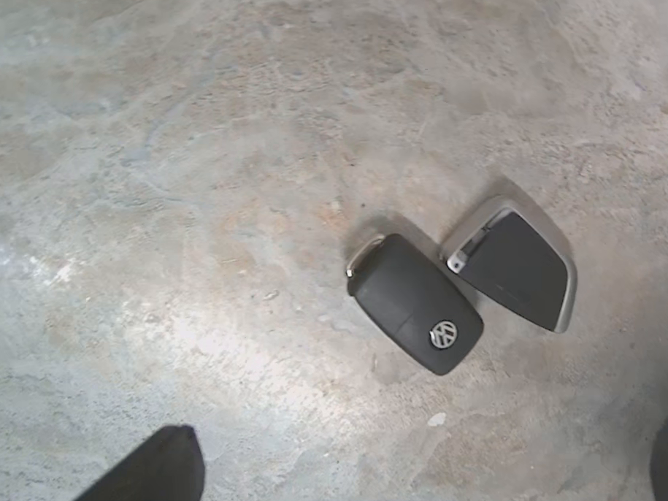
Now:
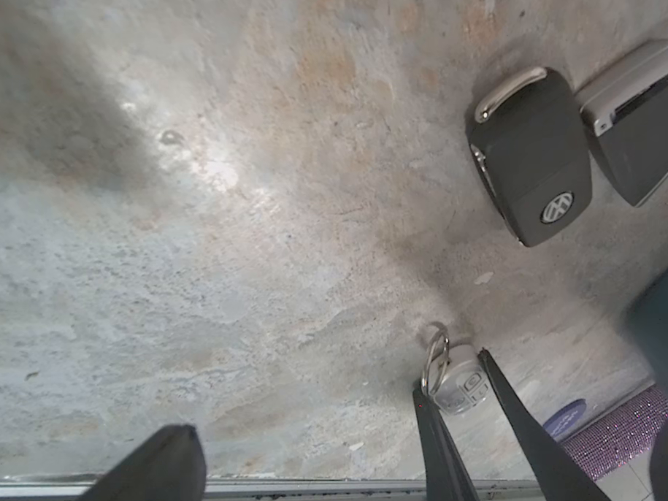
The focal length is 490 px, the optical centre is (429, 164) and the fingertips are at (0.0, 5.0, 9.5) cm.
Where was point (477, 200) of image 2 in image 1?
[393, 343]
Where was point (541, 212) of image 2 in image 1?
[428, 339]
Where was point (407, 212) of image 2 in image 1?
[330, 357]
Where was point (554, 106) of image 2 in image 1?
[395, 256]
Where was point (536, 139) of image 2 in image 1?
[392, 282]
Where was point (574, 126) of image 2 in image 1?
[423, 268]
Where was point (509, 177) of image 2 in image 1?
[383, 314]
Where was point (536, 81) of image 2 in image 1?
[379, 243]
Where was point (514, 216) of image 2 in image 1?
[406, 346]
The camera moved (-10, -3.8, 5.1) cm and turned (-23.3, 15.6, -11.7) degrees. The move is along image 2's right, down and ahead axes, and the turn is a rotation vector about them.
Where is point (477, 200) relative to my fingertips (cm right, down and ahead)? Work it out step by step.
Match in image 1: (393, 343)
Lens distortion: small
With the camera's turn undone = (393, 343) rotated by (23.3, -15.6, 11.7) degrees = (242, 116)
Parallax in x = 242 - 477 = -235 px
Pixels from centre = 242 - 429 = -187 px
Depth = (focal length * move right - pixels from centre * move ahead) / parallax = (490 * (-10) - (-187) * 5.1) / (-235) = (-4900 - (-953.7)) / (-235) = -3946.3 / (-235) = 16.8 cm
Right of the camera = (x - centre x) * depth / focal length = (477 - 429) * 16.8 / 490 = 1.6 cm
Down from the camera = (y - centre y) * depth / focal length = (200 - 164) * 16.8 / 490 = 1.2 cm
Offset = (right, down, depth) - fingertips = (1.6, 1.2, 16.8) - (0.0, 5.0, 9.5) = (1.6, -3.8, 7.3) cm
Would the fingertips close on that exact spot? no
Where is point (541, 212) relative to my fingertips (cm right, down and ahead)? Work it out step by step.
Match in image 1: (428, 339)
Lens distortion: small
With the camera's turn undone = (428, 339) rotated by (23.3, -15.6, 11.7) degrees = (279, 118)
Parallax in x = 279 - 541 = -262 px
Pixels from centre = 279 - 429 = -150 px
Depth = (focal length * move right - pixels from centre * move ahead) / parallax = (490 * (-10) - (-150) * 5.1) / (-262) = (-4900 - (-765)) / (-262) = -4135 / (-262) = 15.8 cm
Right of the camera = (x - centre x) * depth / focal length = (541 - 429) * 15.8 / 490 = 3.6 cm
Down from the camera = (y - centre y) * depth / focal length = (212 - 164) * 15.8 / 490 = 1.5 cm
Offset = (right, down, depth) - fingertips = (3.6, 1.5, 15.8) - (0.0, 5.0, 9.5) = (3.6, -3.5, 6.3) cm
Would the fingertips close on that exact spot? no
